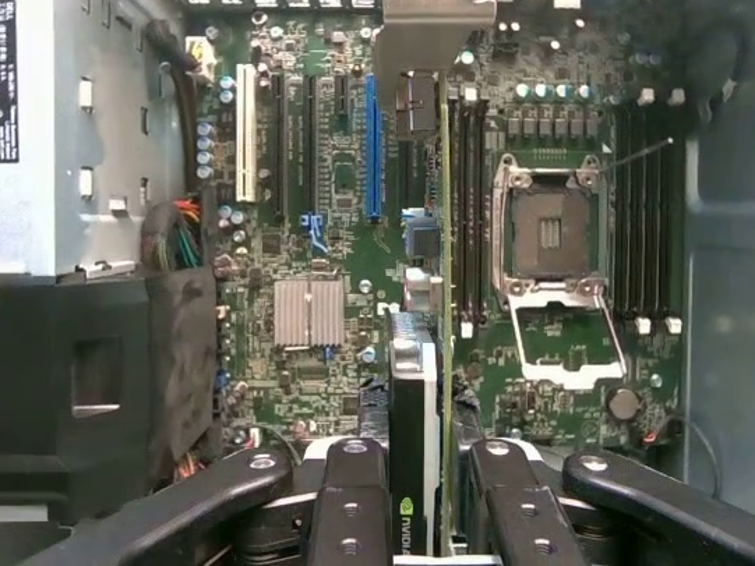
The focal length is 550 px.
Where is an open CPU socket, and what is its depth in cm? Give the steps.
Pixel: (551, 232)
Endpoints: (543, 167), (565, 387)
Apparent size = sqrt((565 - 543)**2 + (387 - 167)**2) = 221 px
Physical size ~ 13.9 cm
Depth = focal length * physical size / apparent size = 550 * 13.9 / 221 = 34.6 cm
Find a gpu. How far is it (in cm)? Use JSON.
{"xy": [416, 427], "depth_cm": 12.5}
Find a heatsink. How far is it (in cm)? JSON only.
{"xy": [309, 311], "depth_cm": 35.4}
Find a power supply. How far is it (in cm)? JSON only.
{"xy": [0, 78], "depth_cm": 20.9}
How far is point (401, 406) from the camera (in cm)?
12.5
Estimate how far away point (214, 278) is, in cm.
35.3
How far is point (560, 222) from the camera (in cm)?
36.2
